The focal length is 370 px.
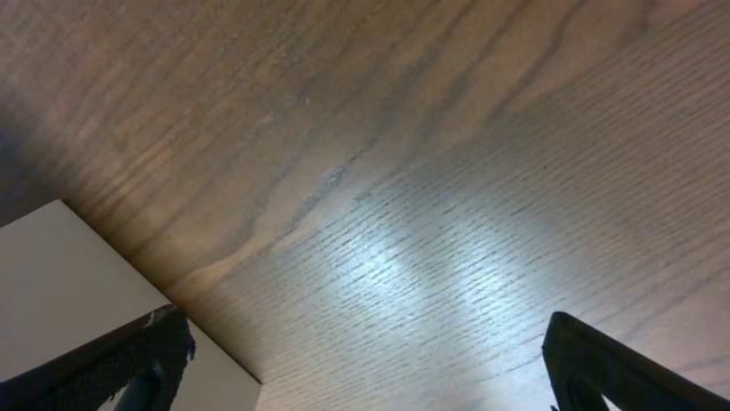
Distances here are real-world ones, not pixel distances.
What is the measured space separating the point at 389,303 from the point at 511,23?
0.170m

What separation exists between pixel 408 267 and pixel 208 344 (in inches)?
5.98

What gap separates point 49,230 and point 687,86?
338 mm

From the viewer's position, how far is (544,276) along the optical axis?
0.223 meters

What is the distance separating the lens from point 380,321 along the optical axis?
0.246 meters

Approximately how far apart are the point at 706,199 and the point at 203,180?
10.80 inches

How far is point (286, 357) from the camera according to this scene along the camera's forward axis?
0.267m

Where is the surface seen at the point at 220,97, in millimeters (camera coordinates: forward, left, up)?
(188, 72, 54)

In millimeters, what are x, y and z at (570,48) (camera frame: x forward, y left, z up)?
(168, -96, 71)

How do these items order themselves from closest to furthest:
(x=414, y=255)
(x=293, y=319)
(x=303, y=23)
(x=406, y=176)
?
(x=303, y=23)
(x=406, y=176)
(x=414, y=255)
(x=293, y=319)

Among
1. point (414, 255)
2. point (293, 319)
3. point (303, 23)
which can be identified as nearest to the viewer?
point (303, 23)

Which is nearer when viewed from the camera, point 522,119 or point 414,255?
point 522,119

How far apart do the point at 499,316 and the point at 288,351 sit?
0.147 metres

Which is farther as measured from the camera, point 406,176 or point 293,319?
point 293,319

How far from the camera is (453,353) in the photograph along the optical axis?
0.255 metres

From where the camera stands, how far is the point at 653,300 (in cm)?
22.6

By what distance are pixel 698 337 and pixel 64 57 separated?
403mm

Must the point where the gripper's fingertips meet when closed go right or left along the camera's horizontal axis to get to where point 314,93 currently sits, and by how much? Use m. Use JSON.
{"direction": "left", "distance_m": 0.023}

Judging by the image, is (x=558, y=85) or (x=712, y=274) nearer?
(x=558, y=85)

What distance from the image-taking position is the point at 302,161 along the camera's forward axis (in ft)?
0.658

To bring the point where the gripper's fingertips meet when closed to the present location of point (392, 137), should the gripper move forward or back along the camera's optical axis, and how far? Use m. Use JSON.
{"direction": "forward", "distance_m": 0.097}

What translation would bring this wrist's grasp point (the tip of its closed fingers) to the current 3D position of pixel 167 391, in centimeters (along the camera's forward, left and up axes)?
(-0.8, 4.6, -0.9)

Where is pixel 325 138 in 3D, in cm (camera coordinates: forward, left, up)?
(19.4, 1.9, 3.4)

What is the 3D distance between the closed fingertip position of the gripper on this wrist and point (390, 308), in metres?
0.151

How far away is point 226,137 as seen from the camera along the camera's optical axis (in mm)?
197

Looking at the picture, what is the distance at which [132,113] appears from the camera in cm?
19.5

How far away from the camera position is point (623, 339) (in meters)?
0.241
